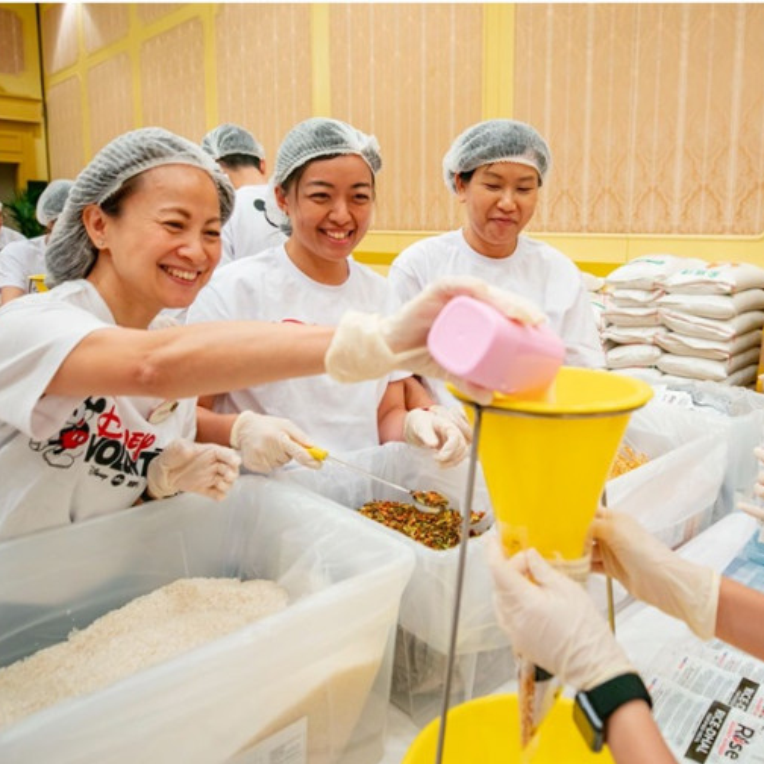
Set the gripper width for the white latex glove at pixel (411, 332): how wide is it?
The white latex glove at pixel (411, 332) has a width of 85 millimetres.
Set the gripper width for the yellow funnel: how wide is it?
The yellow funnel has a width of 213 millimetres.
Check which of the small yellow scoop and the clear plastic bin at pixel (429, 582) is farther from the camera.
Ranking the small yellow scoop and the clear plastic bin at pixel (429, 582) by depth, the farther comes out as the small yellow scoop.
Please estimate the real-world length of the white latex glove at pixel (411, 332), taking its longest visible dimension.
The length of the white latex glove at pixel (411, 332) is about 246 millimetres.
